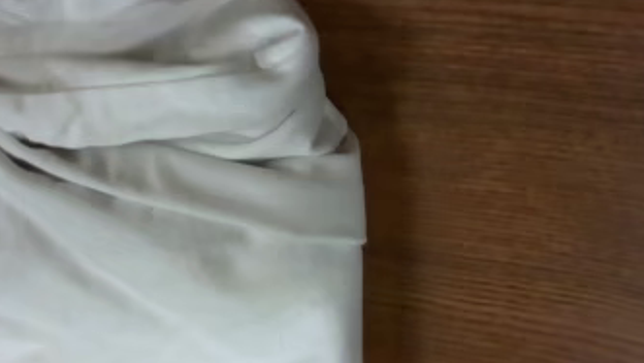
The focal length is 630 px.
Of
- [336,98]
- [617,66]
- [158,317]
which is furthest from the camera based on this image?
[158,317]

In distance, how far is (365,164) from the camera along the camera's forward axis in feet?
0.71

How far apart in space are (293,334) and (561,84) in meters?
0.12

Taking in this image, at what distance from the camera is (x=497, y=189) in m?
0.21

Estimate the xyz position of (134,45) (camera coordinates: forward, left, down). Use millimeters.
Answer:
(216, 66, -48)

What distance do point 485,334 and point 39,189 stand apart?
168 millimetres

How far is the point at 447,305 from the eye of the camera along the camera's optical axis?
22.5 centimetres

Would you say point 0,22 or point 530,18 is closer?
point 530,18

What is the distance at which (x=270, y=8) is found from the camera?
195 mm

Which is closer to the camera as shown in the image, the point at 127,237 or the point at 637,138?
the point at 637,138

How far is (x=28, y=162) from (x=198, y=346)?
0.09 meters

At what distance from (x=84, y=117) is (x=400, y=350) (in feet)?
0.46

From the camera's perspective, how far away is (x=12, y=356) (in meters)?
0.27

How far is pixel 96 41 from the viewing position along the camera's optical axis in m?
0.21

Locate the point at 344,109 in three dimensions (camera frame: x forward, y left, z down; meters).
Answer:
(0.212, -0.007, -0.024)

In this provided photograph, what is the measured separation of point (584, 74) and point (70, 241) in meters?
0.18

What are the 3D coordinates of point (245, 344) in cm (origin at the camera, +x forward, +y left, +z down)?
(22.8, 2.8, 5.9)

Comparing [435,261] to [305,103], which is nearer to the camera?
[305,103]

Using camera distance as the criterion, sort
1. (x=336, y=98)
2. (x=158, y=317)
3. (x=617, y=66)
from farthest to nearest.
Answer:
(x=158, y=317)
(x=336, y=98)
(x=617, y=66)

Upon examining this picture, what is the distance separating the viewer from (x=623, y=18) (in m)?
0.19

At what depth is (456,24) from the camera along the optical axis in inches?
7.72

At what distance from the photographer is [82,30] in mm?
214
